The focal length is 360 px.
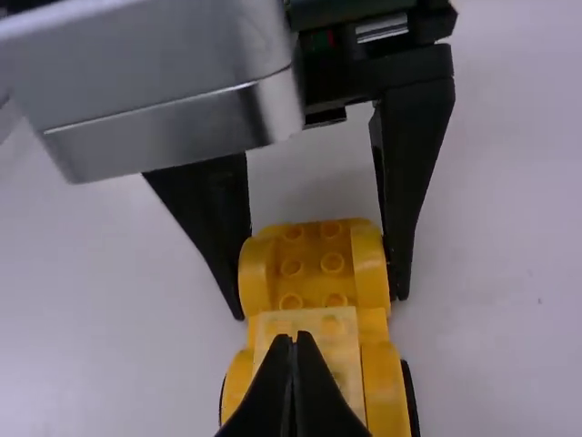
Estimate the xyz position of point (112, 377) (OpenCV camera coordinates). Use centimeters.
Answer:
(-7.7, 6.7, 15.2)

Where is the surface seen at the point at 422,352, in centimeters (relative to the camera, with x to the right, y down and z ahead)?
(4.9, 4.9, 13.4)

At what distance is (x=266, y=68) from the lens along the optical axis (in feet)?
0.165

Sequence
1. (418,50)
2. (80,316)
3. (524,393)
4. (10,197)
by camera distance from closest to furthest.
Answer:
(418,50) < (524,393) < (80,316) < (10,197)

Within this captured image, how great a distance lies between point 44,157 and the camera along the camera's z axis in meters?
0.265

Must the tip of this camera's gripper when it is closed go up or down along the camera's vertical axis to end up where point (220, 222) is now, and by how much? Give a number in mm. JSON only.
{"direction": "up", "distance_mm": 35}

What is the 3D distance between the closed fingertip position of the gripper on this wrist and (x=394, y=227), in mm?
54

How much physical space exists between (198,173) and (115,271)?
0.333 ft

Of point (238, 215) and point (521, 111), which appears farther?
point (521, 111)

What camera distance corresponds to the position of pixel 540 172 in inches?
6.77

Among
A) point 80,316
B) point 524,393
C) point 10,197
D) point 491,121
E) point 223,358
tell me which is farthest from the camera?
point 10,197

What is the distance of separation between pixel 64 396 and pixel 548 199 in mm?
232

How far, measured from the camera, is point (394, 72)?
0.318ft

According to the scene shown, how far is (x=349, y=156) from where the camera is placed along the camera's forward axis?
0.667 feet

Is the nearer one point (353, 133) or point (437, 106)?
point (437, 106)

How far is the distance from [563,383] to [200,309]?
0.142 m

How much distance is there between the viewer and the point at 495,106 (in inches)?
8.08

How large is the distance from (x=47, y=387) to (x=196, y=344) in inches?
2.73

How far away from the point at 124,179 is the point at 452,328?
20.7 centimetres

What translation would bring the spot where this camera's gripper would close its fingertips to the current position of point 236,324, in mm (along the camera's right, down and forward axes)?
(-25, 10, 61)

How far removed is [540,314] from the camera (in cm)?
13.4

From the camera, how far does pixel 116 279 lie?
0.183 meters

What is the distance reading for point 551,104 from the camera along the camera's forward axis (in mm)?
198

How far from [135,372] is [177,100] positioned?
5.45 inches

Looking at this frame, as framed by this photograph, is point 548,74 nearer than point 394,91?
No

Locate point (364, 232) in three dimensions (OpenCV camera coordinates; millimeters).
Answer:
(26, 4, 131)

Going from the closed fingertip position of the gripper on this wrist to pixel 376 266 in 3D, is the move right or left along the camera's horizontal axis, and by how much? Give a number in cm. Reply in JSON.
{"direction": "right", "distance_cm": 2.9}
